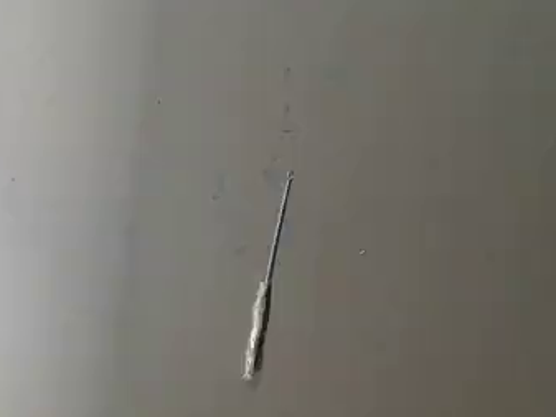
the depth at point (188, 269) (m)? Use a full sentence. Point (188, 269) is at a depth of 0.597 metres.
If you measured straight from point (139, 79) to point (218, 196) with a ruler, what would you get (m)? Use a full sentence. The segment joining point (139, 79) and point (218, 196) has a length of 0.132 metres.
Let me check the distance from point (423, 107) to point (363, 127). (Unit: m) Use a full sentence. Point (423, 107) and point (363, 127) sit about 0.057 metres from each other.
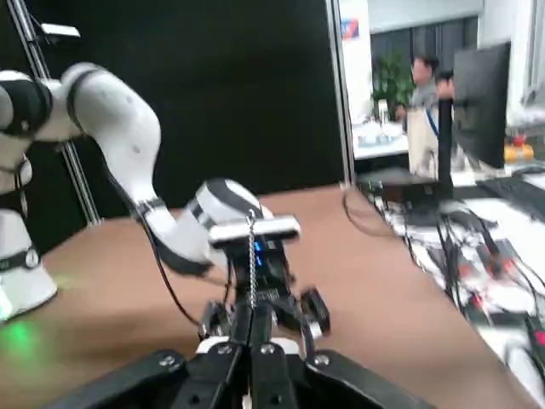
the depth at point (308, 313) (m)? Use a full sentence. Point (308, 313) is at a depth of 0.535 metres.
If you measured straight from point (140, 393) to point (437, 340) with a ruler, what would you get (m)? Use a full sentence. The segment joining point (140, 393) and point (437, 340) has a length of 0.550 metres.
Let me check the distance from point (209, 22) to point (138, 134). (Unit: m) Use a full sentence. Point (209, 22) and point (138, 134) sit about 0.878 metres from each other.
